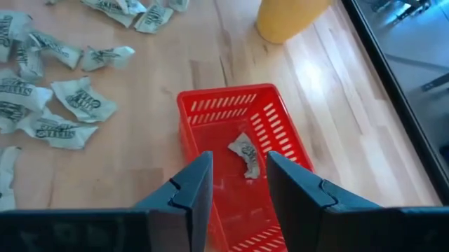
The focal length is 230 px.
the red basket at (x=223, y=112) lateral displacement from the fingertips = 1 centimetre to the left
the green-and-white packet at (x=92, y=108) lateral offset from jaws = 13 centimetres to the left
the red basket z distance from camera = 25 centimetres
